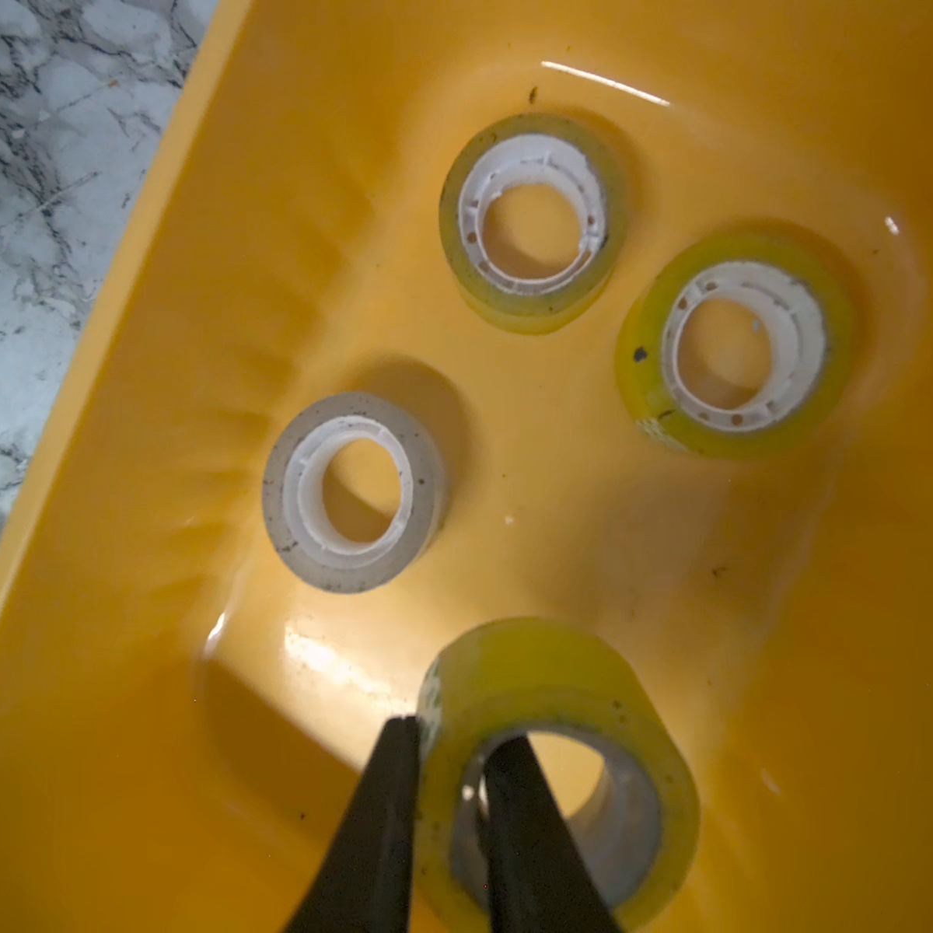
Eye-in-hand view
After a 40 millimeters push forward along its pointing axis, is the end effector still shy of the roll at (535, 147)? yes
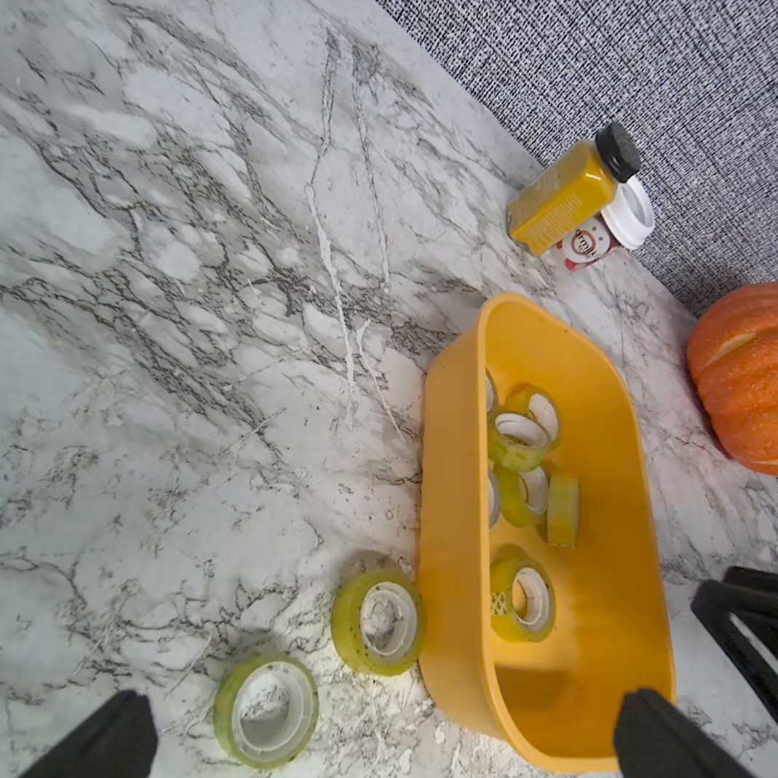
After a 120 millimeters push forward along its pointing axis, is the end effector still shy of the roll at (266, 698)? no
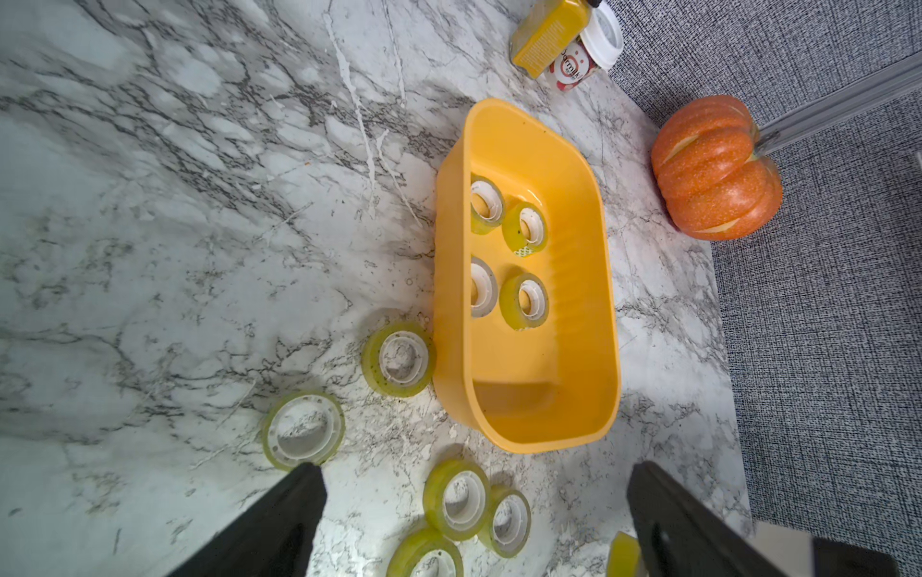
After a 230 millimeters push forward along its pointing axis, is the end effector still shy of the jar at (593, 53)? yes
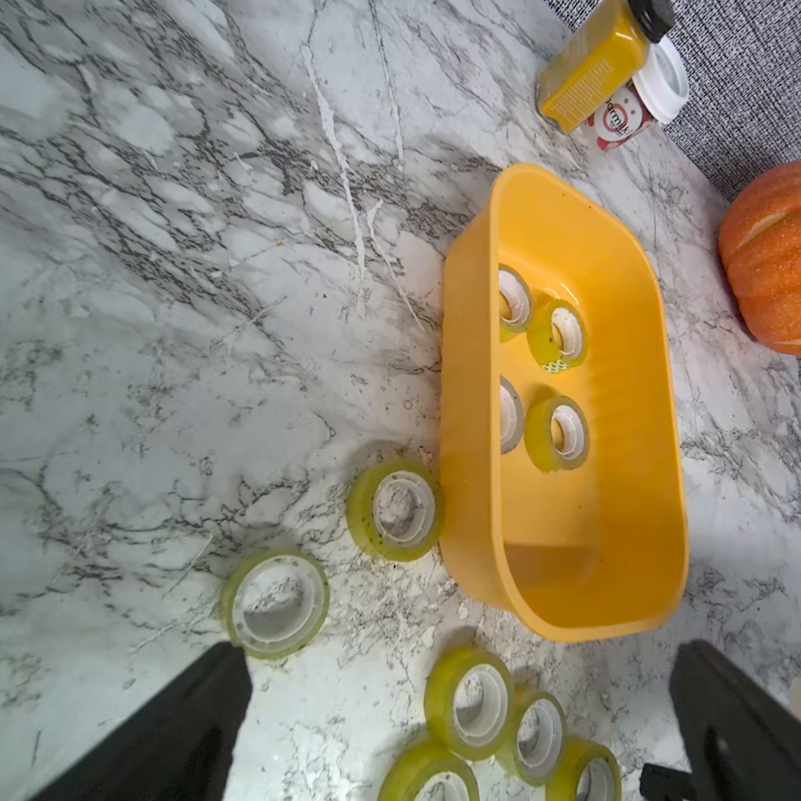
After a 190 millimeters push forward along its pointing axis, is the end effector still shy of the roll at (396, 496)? no
